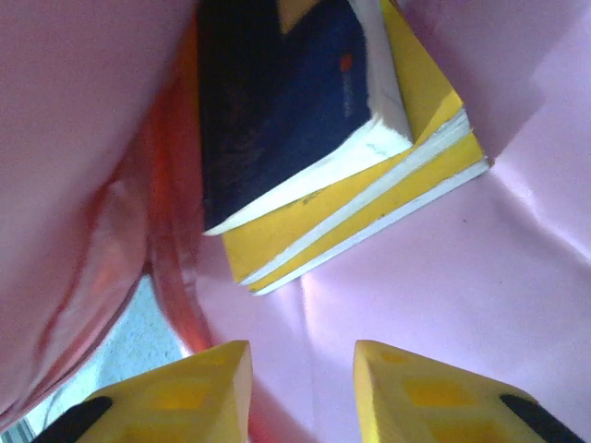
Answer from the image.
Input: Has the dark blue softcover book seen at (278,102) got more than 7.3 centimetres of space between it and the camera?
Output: yes
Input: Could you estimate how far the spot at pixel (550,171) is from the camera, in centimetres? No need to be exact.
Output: Close to 13 centimetres.
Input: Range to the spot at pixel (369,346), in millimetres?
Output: About 84 millimetres.
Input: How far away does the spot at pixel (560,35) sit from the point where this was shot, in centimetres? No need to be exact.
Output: Estimated at 13 centimetres.
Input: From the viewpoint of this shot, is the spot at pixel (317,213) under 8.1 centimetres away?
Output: no
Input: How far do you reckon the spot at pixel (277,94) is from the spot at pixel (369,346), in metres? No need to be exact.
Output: It's about 0.13 metres.
